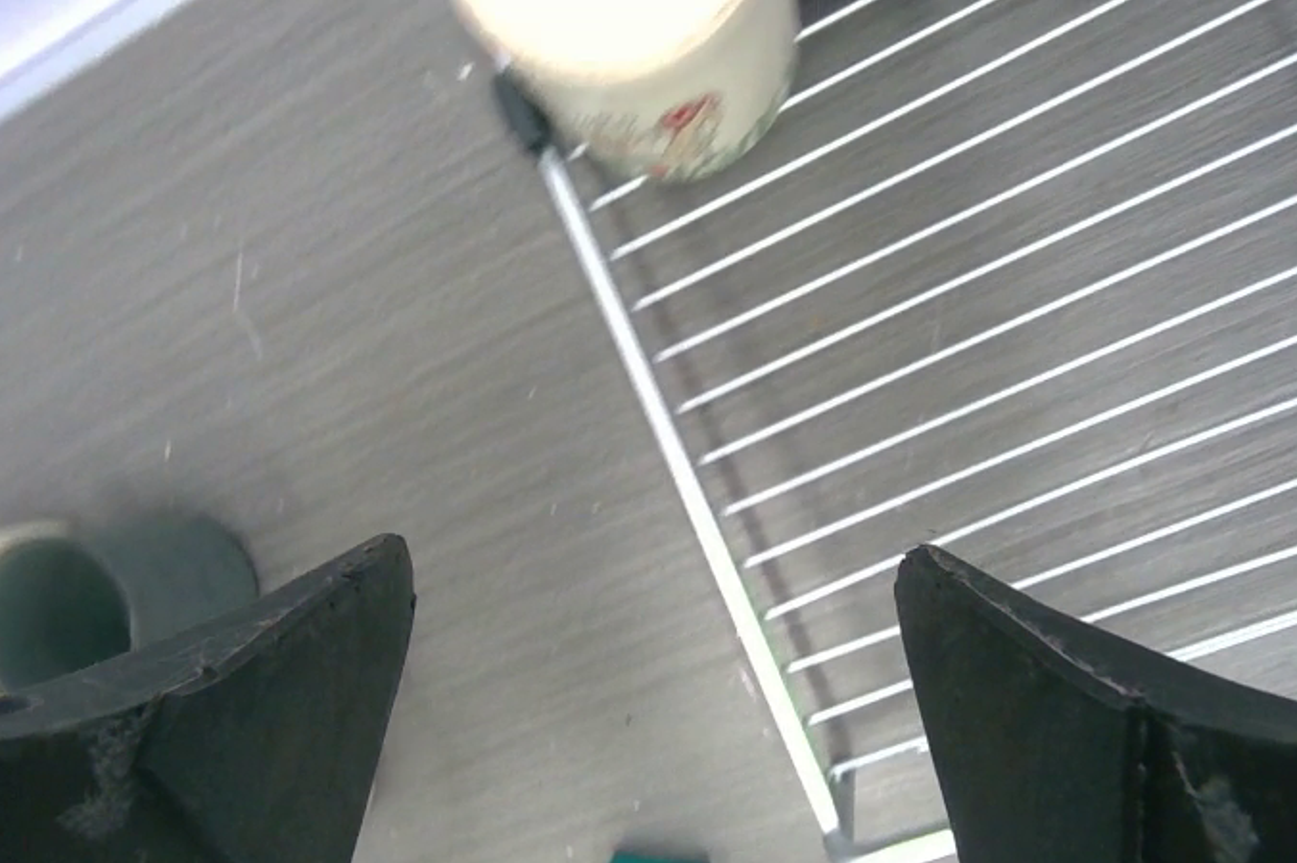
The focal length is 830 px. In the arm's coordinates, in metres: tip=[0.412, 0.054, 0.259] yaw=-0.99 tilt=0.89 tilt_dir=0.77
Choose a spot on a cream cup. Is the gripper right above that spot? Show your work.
Cream cup: at (634, 62)
Where the gripper would land: (776, 498)
Offset right in the picture ≈ -0.026 m
Offset up in the picture ≈ 0.132 m
Picture right, in the arm's axes = (cos(yaw), sin(yaw)) = (cos(-0.99), sin(-0.99)) = (0.549, -0.836)
Picture up, in the arm's axes = (-sin(yaw), cos(yaw)) = (0.836, 0.549)
Move = offset right × picture right + offset up × picture up = -0.026 × (0.549, -0.836) + 0.132 × (0.836, 0.549) = (0.096, 0.094) m
Target = tip + move = (0.412, 0.054) + (0.096, 0.094) = (0.508, 0.148) m
Length of the move = √(0.096² + 0.094²) = 0.134 m
Lined up (within 0.02 m)? 0.134 ≥ 0.02, so no
